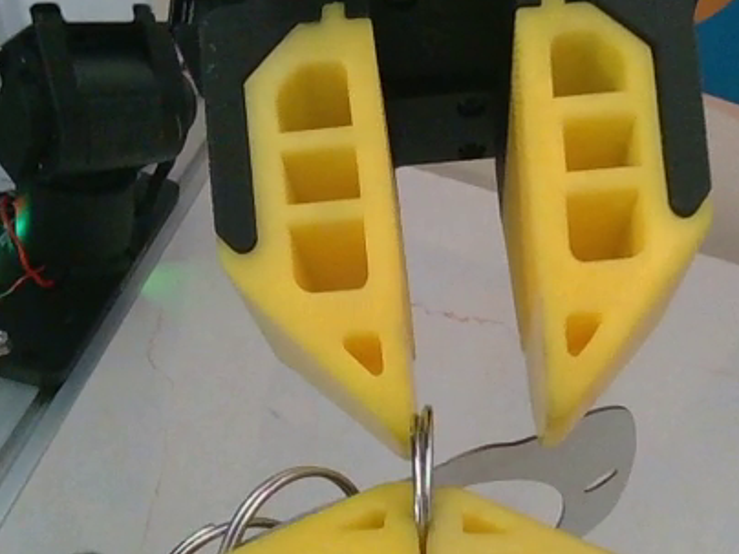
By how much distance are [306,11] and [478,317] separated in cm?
41.0

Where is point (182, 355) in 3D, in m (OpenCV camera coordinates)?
(-0.103, 0.043, 0.406)

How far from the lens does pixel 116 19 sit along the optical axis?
1.173ft

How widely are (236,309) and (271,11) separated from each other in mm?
348

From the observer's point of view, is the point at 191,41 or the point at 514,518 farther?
the point at 191,41

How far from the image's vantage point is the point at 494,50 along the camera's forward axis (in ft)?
0.456

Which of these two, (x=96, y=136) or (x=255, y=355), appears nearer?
(x=96, y=136)

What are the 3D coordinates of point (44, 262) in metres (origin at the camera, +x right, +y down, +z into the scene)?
(-0.178, -0.008, 0.407)

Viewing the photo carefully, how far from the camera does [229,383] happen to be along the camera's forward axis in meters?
0.399

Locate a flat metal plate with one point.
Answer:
[582, 468]

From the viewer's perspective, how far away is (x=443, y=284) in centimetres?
52.2

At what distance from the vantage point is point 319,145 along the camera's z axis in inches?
4.07

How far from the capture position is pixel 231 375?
0.403 m

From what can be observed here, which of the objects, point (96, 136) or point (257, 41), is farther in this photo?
point (96, 136)

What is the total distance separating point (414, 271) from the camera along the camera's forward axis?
0.527 m

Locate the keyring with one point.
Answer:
(421, 458)

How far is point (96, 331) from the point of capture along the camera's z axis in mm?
403

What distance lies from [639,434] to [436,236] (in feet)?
0.708

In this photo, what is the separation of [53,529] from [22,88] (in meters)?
0.196
